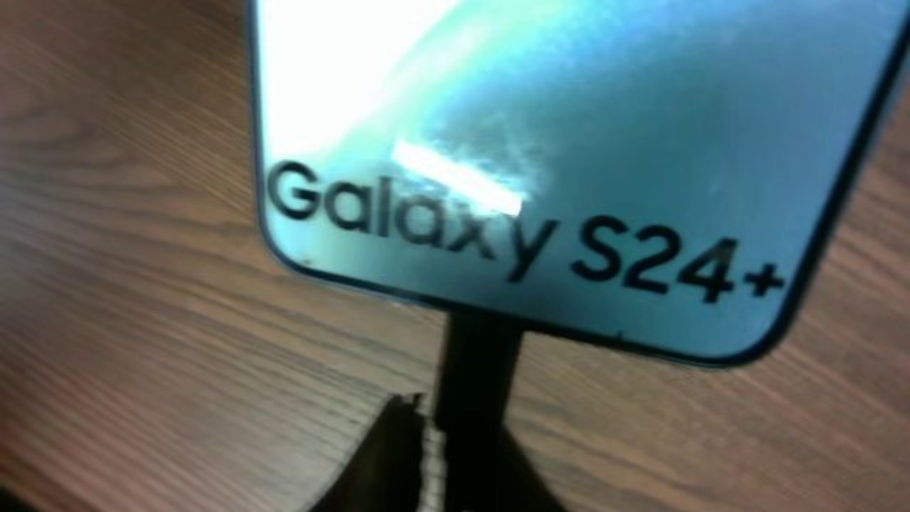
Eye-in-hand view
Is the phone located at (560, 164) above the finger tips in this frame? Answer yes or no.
yes

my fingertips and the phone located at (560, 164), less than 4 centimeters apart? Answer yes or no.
no

